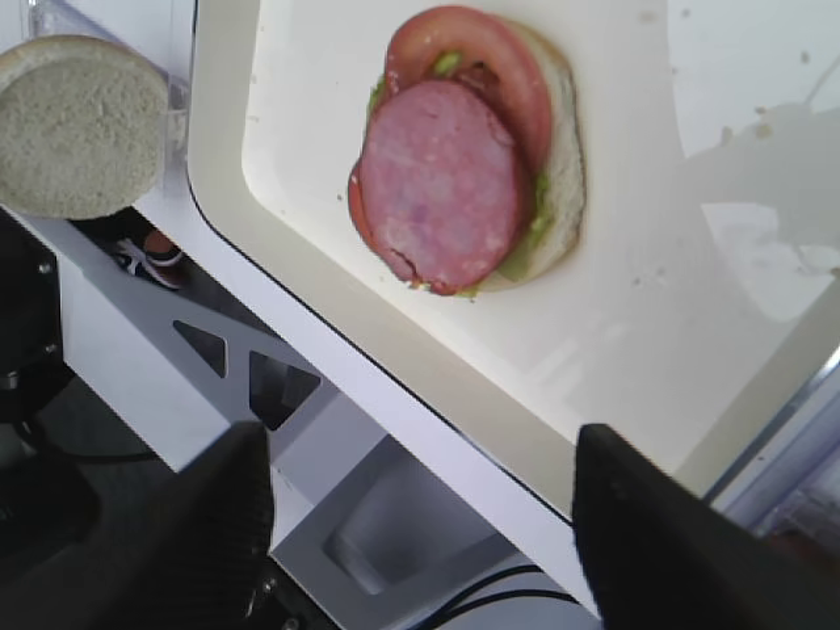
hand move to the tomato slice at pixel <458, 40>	right: 0.011m / up: 0.075m / forward: 0.102m
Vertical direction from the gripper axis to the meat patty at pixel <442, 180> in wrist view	up
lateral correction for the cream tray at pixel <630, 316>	right
